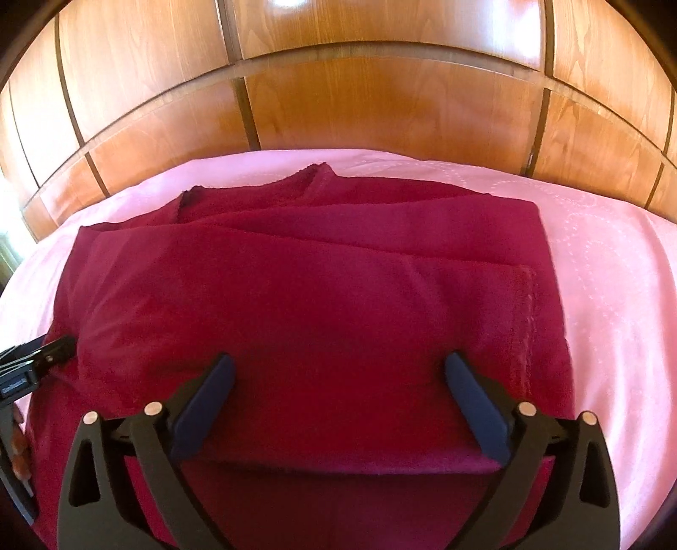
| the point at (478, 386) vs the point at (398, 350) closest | the point at (478, 386) |
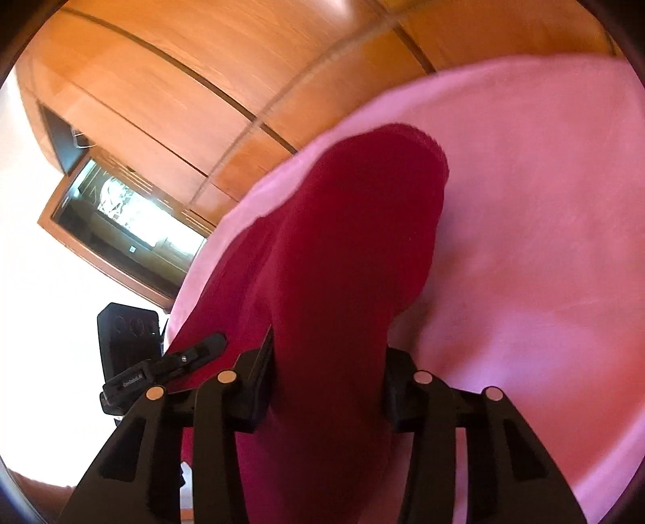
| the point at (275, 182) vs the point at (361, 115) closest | the point at (361, 115) |
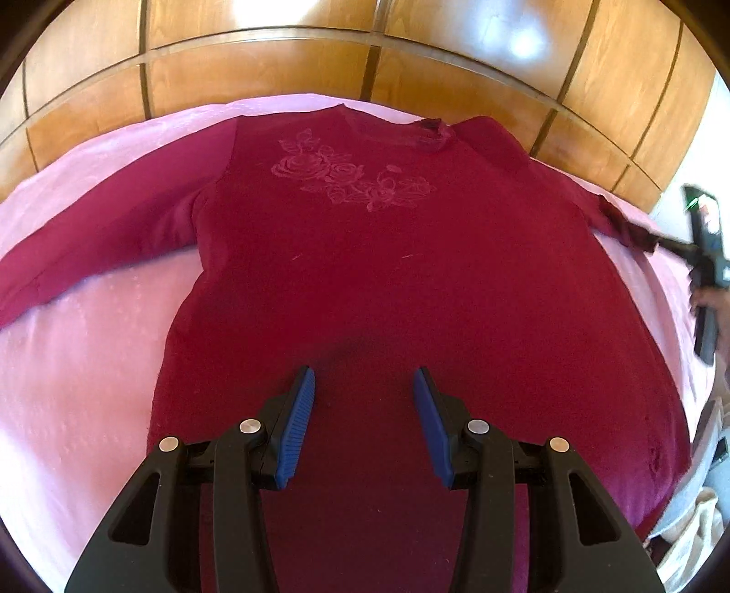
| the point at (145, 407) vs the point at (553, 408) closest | the point at (145, 407) |
